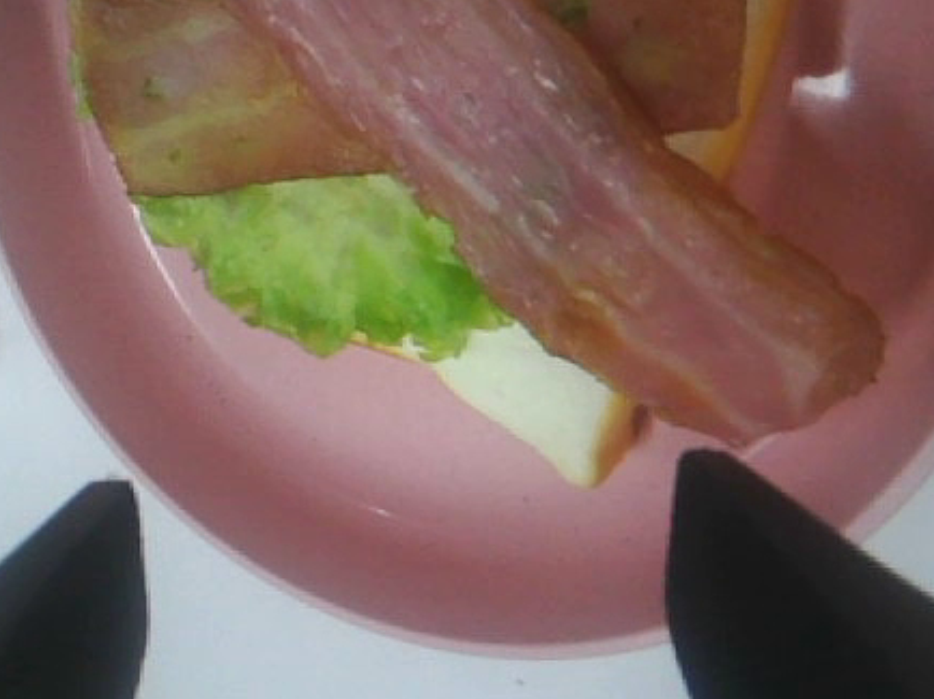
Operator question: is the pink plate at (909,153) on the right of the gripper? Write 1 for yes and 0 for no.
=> 1
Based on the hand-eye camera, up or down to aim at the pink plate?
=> Up, as the camera sees it.
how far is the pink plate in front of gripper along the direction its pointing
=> Around 5.7 centimetres forward.
